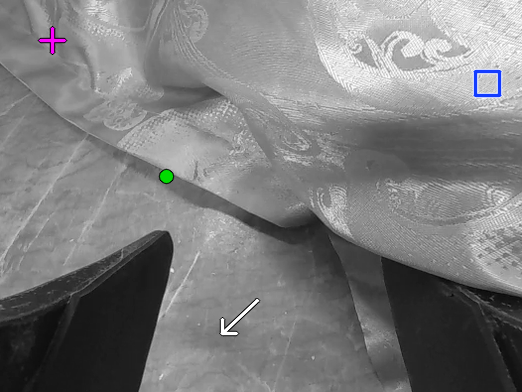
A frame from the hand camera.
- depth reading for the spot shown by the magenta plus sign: 28cm.
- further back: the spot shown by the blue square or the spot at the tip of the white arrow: The spot at the tip of the white arrow.
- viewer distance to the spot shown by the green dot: 24cm.
